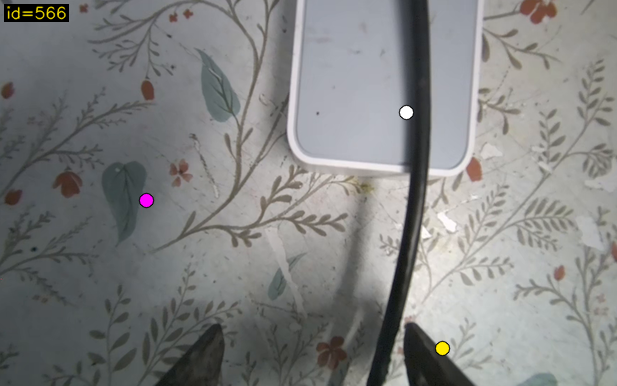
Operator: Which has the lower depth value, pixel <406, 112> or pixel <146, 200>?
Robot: Pixel <406, 112>
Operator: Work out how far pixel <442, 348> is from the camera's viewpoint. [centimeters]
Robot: Approximately 10.7 cm
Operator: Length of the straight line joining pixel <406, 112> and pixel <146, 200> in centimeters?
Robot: Approximately 11.5 cm
